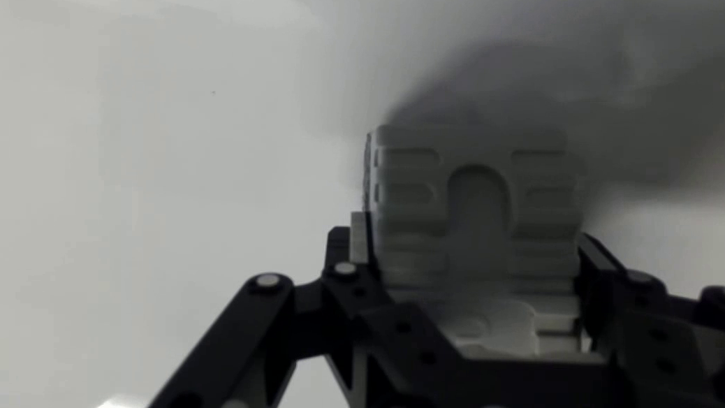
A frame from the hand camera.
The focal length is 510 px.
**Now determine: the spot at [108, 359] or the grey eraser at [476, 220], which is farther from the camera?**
the spot at [108, 359]

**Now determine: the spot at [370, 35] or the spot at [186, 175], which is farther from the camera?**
the spot at [186, 175]

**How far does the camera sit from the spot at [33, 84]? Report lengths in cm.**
18.8 centimeters

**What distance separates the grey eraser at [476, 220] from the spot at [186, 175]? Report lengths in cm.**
11.5 centimeters

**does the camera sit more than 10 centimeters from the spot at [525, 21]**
yes

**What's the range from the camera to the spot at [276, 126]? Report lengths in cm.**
18.7 centimeters

